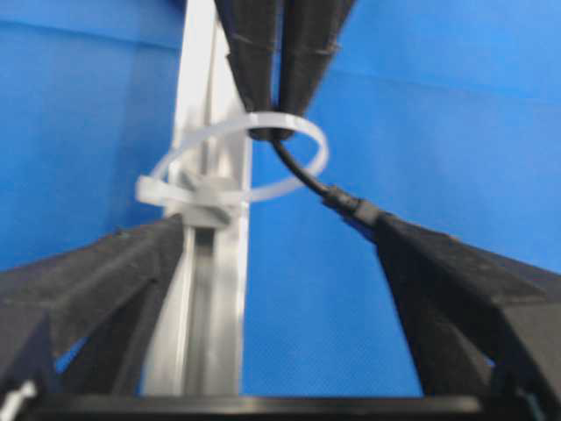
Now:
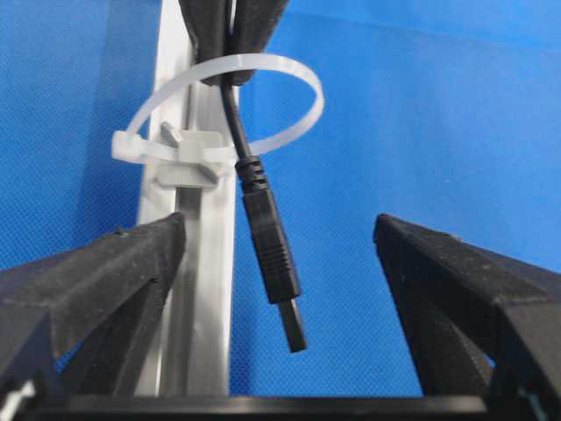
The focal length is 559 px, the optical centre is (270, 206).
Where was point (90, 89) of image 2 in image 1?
[115, 138]
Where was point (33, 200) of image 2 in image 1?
[62, 241]
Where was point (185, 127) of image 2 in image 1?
[202, 173]
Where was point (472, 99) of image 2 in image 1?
[470, 147]
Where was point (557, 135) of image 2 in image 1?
[552, 180]
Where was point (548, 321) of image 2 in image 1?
on the gripper
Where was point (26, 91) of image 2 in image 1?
[57, 141]
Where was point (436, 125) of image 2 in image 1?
[435, 172]
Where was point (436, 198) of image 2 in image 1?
hidden
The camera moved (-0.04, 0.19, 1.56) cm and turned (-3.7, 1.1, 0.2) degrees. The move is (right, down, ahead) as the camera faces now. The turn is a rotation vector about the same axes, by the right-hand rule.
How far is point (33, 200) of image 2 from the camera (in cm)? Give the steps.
In image 1: (62, 241)
Lens distortion: small
Corrected for the turn = (62, 241) rotated by (3.7, -1.1, -0.2) degrees = (50, 206)
Parallax in x = 50 - 33 = 17 px
Pixels from centre = 50 - 270 = -220 px
Depth = (focal length * move right - pixels from centre * move ahead) / parallax = (559 * (-0.04) - (-220) * 1.56) / 17 = (-22.36 - (-343.2)) / 17 = 320.84 / 17 = 18.9 cm
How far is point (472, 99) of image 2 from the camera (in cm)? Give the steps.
In image 1: (470, 147)
Lens distortion: small
Corrected for the turn = (470, 147) rotated by (3.7, -1.1, -0.2) degrees = (459, 110)
Parallax in x = 459 - 472 = -13 px
Pixels from centre = 459 - 270 = 189 px
Depth = (focal length * move right - pixels from centre * move ahead) / parallax = (559 * (-0.04) - 189 * 1.56) / (-13) = (-22.36 - 294.84) / (-13) = -317.2 / (-13) = 24.4 cm
